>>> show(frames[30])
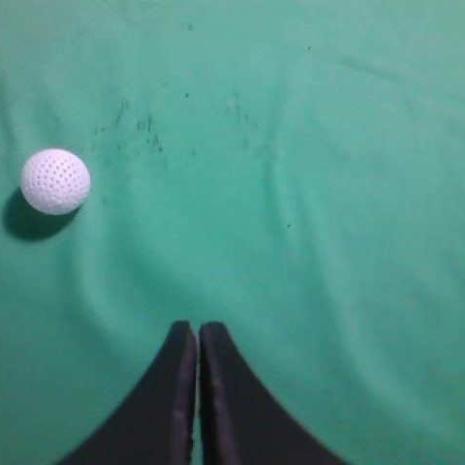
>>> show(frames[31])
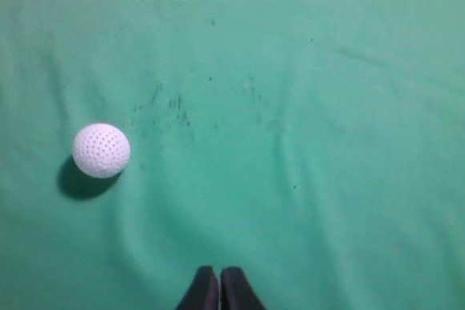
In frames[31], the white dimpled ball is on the left.
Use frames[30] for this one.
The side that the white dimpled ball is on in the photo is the left.
